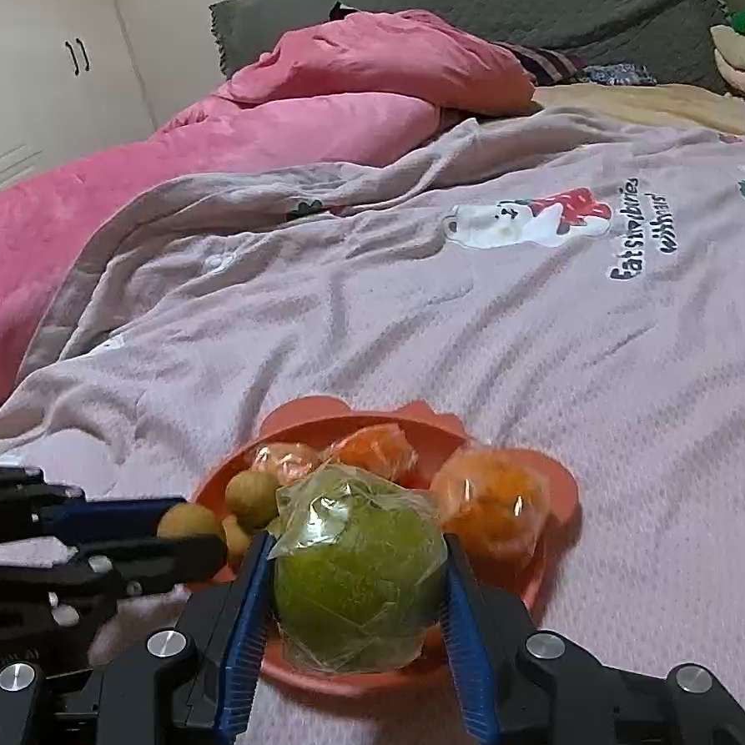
- If the camera were pointing due south, would the plastic-wrapped green fruit at column 357, row 577 be west or east of the small brown round fruit at column 190, row 520?
- west
- After the wrist spins the camera half a turn around its viewing axis, where would the plastic-wrapped green fruit at column 357, row 577 be relative to the small brown round fruit at column 190, row 520: right or left?
- left
